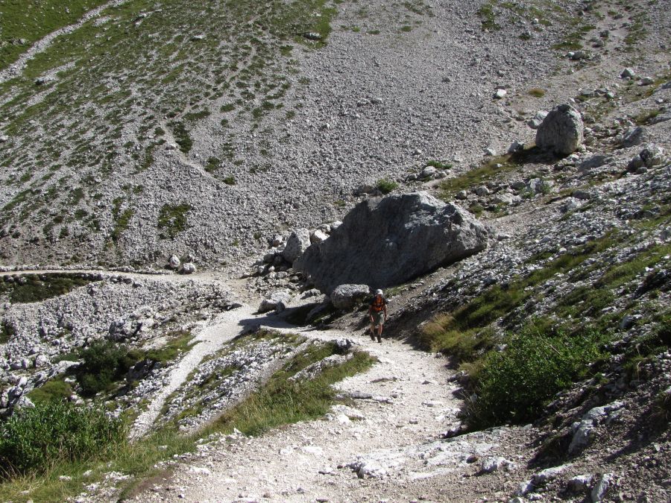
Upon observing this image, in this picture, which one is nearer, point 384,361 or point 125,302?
point 384,361

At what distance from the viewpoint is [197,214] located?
189 ft

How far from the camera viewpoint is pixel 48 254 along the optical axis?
5462 cm

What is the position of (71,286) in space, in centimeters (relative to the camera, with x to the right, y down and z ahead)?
(-2470, 327, 5019)

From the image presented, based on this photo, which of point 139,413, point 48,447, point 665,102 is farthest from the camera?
point 665,102

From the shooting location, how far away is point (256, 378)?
26.6 metres

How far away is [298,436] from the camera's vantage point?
14827 millimetres

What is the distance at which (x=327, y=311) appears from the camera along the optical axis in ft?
117

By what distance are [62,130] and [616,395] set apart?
245 ft

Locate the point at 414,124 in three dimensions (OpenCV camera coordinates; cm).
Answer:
(929, -1523, 6733)

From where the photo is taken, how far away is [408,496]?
33.7 feet

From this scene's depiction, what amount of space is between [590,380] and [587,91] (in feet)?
210

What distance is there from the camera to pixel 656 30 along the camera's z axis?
80.7 m

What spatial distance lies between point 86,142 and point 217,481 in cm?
6558

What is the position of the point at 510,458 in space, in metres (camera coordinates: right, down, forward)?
(3.29, 3.93, 10.84)

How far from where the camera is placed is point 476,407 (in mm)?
14495

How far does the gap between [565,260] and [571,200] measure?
14.0 m

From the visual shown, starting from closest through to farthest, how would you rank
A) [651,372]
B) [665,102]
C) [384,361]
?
[651,372]
[384,361]
[665,102]

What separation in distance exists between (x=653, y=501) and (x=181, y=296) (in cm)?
4382

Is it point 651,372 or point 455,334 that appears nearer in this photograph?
point 651,372

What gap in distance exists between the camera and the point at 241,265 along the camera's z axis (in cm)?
5186

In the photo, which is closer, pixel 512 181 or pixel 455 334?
pixel 455 334

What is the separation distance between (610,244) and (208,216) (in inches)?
1634
